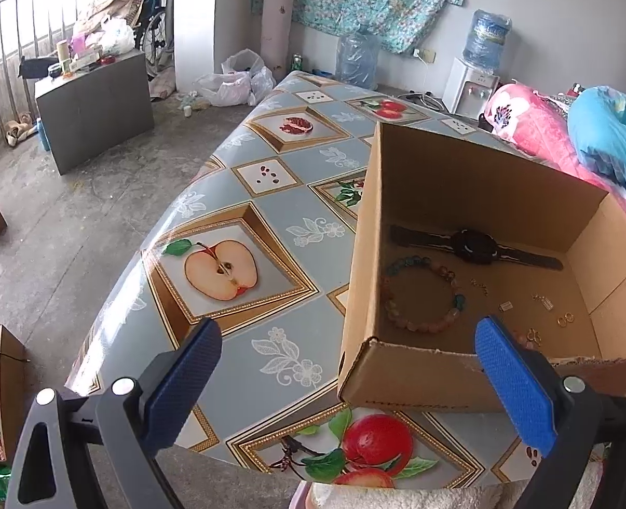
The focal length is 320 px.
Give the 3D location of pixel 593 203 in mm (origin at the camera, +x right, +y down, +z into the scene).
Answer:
(336, -56, 271)

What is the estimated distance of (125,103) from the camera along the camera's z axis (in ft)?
3.83

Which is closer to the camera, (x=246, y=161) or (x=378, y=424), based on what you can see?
(x=378, y=424)

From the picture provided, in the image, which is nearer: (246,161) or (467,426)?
(467,426)

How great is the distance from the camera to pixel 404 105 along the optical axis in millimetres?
591

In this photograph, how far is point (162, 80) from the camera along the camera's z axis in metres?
1.64

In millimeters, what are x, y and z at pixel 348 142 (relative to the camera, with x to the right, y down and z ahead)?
(52, -168, 457)

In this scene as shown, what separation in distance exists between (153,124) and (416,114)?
1350 millimetres

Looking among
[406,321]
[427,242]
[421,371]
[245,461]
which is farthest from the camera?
[427,242]

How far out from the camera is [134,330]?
235 millimetres

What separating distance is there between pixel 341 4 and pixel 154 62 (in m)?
1.30

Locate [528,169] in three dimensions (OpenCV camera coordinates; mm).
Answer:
(222, -87, 268)

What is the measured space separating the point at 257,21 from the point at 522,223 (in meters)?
2.17

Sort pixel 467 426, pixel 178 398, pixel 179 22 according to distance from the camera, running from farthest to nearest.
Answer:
pixel 179 22 > pixel 467 426 > pixel 178 398

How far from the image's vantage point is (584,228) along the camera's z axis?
299 millimetres

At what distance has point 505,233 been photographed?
1.088 feet

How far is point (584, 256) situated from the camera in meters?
0.29

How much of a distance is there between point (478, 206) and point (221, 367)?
0.984 ft

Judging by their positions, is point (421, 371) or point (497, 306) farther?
point (497, 306)

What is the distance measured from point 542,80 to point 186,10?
2.42 meters

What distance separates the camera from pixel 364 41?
1640mm

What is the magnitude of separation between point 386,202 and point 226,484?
63.7cm

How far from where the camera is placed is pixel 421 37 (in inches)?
65.20
